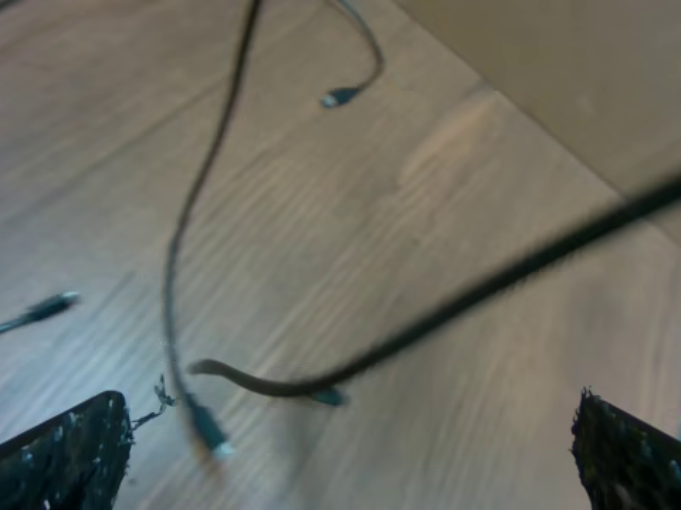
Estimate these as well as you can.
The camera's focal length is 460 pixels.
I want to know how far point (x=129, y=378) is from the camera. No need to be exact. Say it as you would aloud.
Three hundred thirty-seven millimetres.

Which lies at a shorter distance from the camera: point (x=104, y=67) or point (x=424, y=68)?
Point (x=104, y=67).

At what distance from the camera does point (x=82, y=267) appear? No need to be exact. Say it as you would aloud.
Three hundred fifty-six millimetres.

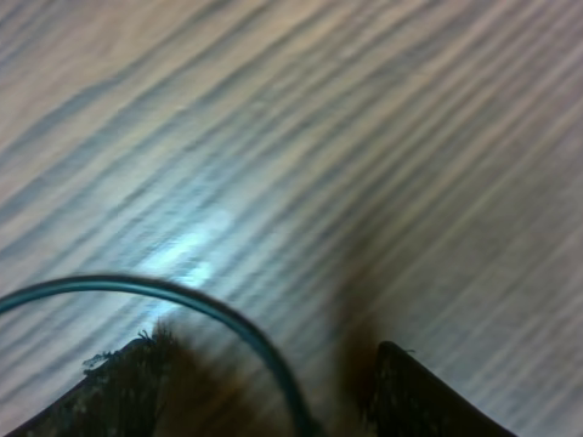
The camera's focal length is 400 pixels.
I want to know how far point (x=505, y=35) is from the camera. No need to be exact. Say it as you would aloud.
One hundred five millimetres.

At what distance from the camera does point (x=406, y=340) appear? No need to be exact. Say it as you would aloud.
Ninety-nine millimetres.

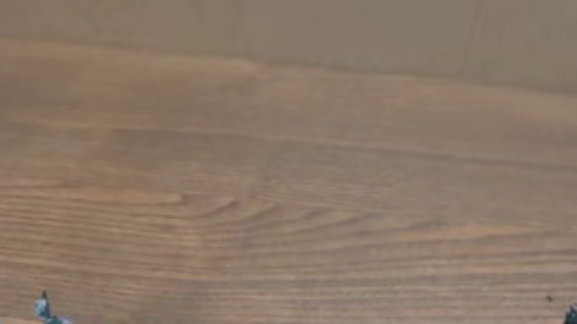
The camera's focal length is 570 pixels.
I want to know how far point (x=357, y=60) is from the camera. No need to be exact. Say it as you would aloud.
Six hundred twenty millimetres.

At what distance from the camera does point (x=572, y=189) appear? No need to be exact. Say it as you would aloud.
Four hundred fifty-one millimetres.

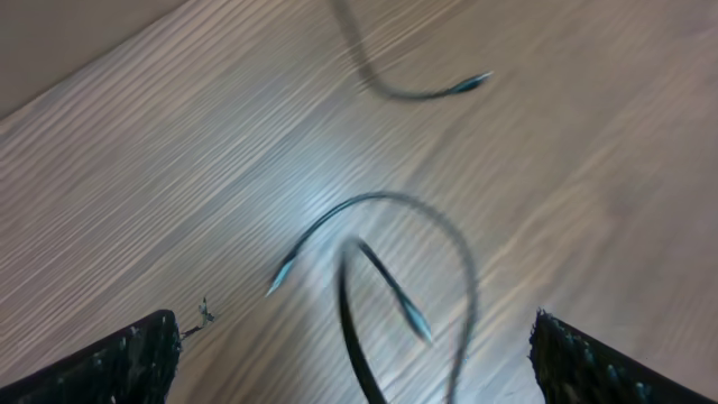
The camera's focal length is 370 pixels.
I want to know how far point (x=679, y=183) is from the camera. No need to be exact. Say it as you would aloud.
Three hundred ninety-four millimetres.

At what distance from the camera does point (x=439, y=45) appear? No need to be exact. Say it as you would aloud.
Three hundred seventy-seven millimetres.

